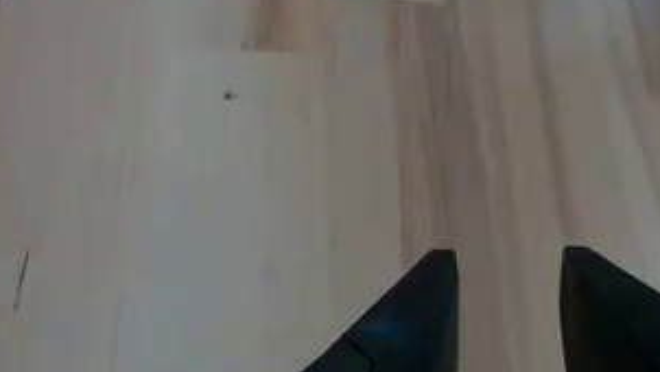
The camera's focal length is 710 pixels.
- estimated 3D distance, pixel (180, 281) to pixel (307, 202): 3.8 cm
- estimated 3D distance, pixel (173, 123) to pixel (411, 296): 13.1 cm
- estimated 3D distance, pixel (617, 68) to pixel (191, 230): 15.0 cm
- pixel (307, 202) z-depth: 19.6 cm
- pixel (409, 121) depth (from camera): 21.3 cm
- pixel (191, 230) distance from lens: 18.9 cm
